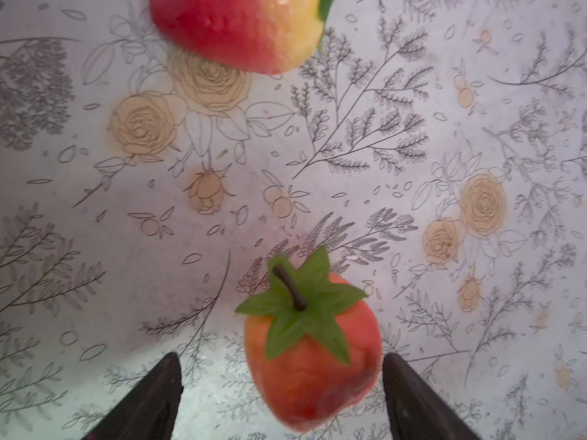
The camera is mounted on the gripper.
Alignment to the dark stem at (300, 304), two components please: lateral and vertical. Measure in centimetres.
right: 0.7 centimeters and up: 1.7 centimeters

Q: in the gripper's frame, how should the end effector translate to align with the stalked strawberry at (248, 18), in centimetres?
left: 1.1 centimeters and up: 10.4 centimeters

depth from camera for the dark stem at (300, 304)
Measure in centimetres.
9.6 centimeters

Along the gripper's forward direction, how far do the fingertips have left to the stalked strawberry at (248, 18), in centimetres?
5.0 centimeters

